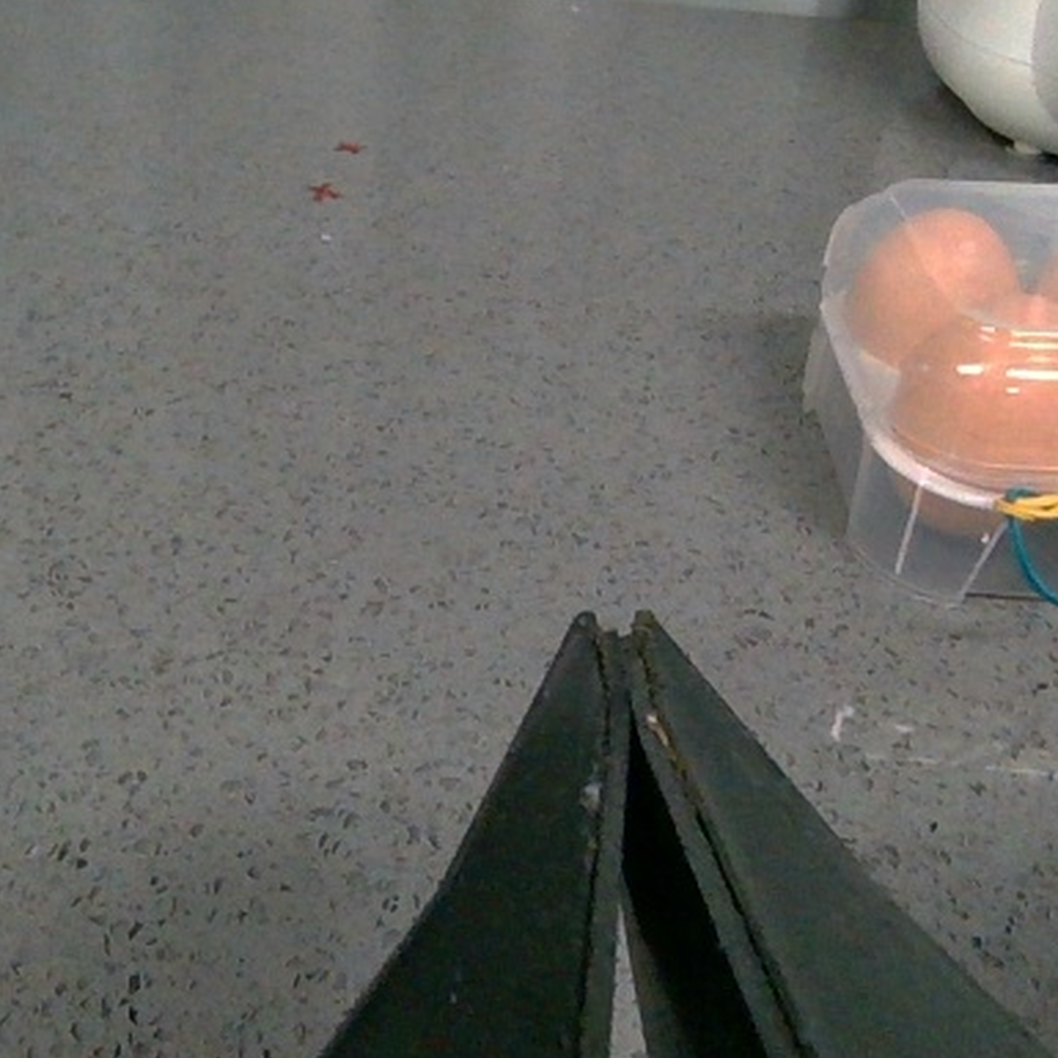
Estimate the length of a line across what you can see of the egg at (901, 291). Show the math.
Physical size ≈ 4.4 cm
Edges: (847, 326), (996, 232)
Size in the image = √((996 − 847)² + (326 − 232)²) = 176 px
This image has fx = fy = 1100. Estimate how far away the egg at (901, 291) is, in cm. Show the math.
Distance from the camera = focal length × physical size ÷ size in the image = 1100 × 4.4 ÷ 176 = 27.5 cm
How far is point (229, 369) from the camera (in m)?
0.31
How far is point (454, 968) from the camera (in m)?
0.06
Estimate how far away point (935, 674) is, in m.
0.23
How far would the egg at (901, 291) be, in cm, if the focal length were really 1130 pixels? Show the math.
Distance from the camera = focal length × physical size ÷ size in the image = 1130 × 4.4 ÷ 176 = 28.2 cm
